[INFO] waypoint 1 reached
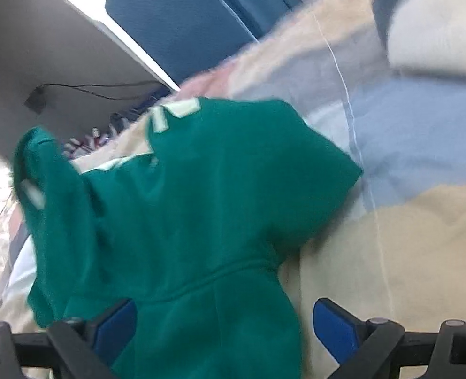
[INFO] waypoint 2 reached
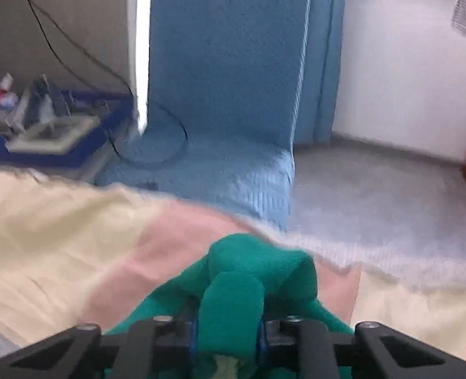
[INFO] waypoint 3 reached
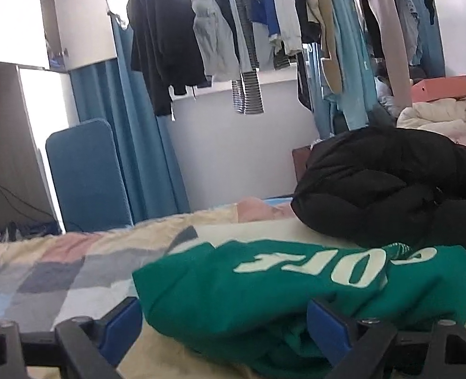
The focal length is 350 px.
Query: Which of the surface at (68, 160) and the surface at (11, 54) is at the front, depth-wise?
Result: The surface at (11, 54) is in front.
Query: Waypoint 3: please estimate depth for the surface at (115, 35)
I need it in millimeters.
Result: About 2149 mm from the camera.
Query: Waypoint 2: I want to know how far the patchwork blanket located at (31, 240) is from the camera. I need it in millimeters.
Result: The patchwork blanket located at (31, 240) sits about 205 mm away.
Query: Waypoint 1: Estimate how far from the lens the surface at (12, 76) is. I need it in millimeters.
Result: 1351 mm or so.
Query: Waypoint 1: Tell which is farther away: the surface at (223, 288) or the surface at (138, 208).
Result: The surface at (138, 208) sits farther back.
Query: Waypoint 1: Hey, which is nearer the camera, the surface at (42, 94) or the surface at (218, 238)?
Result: The surface at (218, 238).
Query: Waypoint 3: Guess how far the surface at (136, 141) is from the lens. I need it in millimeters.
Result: Around 2346 mm.
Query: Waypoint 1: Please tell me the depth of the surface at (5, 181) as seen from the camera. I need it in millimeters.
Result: Its depth is about 1027 mm.
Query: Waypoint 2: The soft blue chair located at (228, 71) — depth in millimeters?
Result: Close to 921 mm.
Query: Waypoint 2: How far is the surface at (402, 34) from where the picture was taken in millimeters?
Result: I'd estimate 1626 mm.
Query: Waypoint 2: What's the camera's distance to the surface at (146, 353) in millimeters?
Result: About 71 mm from the camera.
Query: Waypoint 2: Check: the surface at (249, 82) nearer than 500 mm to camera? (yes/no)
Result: No.
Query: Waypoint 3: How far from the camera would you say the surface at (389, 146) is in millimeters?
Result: Close to 688 mm.
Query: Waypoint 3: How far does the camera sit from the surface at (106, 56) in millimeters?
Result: I'd estimate 2189 mm.
